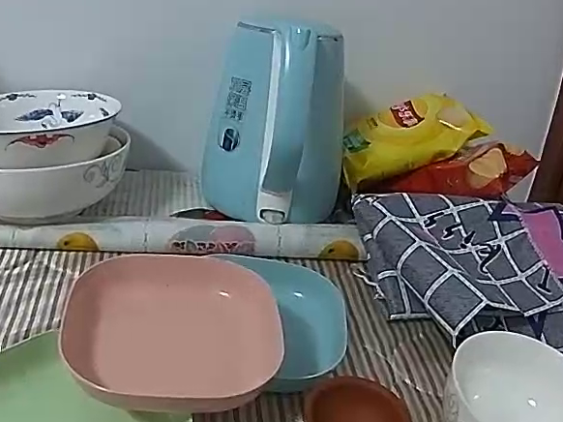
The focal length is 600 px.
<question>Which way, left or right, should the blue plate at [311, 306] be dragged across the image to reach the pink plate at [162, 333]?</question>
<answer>left</answer>
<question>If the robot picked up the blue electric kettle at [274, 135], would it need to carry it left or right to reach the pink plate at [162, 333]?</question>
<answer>left</answer>
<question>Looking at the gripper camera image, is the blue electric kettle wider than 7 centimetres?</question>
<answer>yes</answer>
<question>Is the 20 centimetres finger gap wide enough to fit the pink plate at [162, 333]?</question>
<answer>yes</answer>
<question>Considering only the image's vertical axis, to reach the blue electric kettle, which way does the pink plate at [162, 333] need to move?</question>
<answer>up</answer>
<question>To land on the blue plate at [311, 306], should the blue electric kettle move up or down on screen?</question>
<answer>down</answer>
